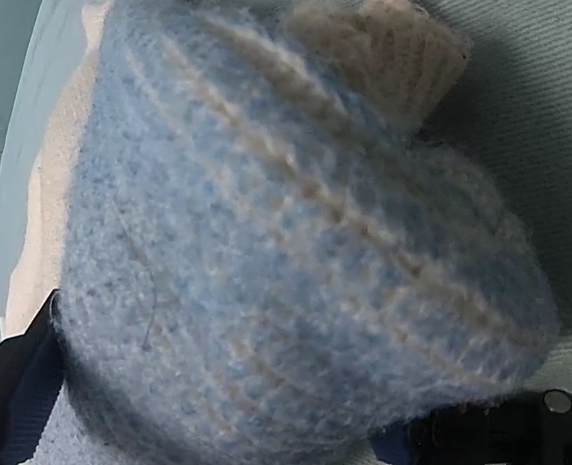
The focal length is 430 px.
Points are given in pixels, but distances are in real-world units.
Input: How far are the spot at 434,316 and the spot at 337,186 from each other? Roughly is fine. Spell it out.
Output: Three centimetres.
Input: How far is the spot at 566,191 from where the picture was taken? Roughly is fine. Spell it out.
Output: Nine centimetres.
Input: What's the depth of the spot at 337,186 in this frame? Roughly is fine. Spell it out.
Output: Eight centimetres.
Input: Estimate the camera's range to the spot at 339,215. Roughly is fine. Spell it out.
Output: Eight centimetres.
